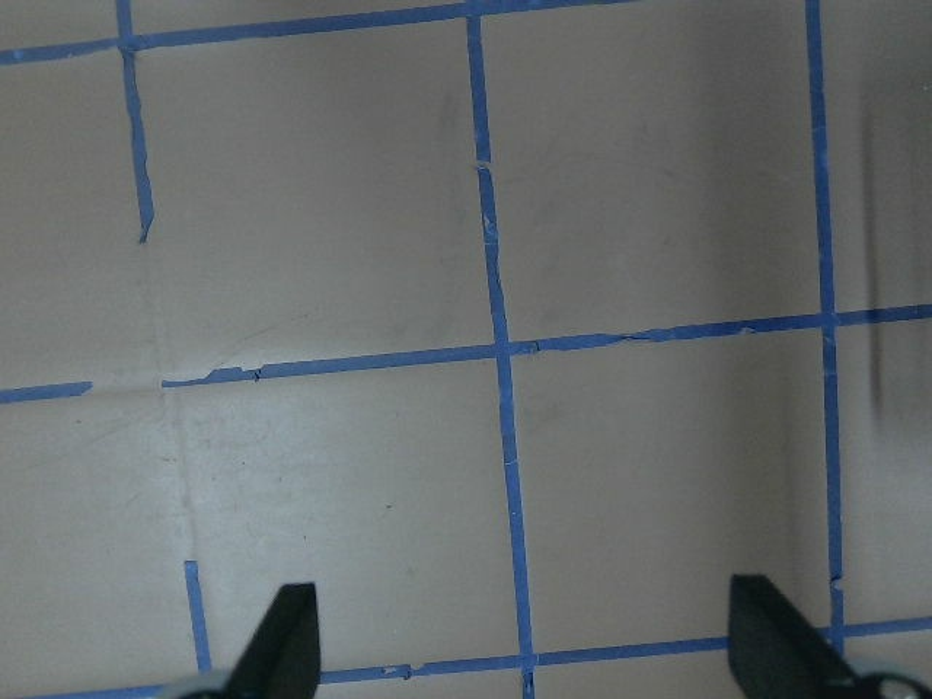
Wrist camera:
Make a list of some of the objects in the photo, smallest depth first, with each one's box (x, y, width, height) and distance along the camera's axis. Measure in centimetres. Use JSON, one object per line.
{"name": "blue tape", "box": [0, 38, 118, 28], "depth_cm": 47.2}
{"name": "blue tape", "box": [115, 0, 39, 243], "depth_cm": 48.2}
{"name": "blue tape", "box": [839, 304, 93, 22], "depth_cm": 48.9}
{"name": "blue tape", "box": [0, 382, 93, 23], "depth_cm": 49.6}
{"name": "blue tape", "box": [845, 617, 87, 21], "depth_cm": 51.3}
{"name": "blue tape", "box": [185, 561, 26, 112], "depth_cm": 51.4}
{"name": "blue tape", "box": [539, 636, 189, 30], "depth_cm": 51.4}
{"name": "blue tape", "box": [414, 655, 109, 22], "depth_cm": 51.6}
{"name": "blue tape", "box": [320, 664, 94, 20], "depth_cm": 51.7}

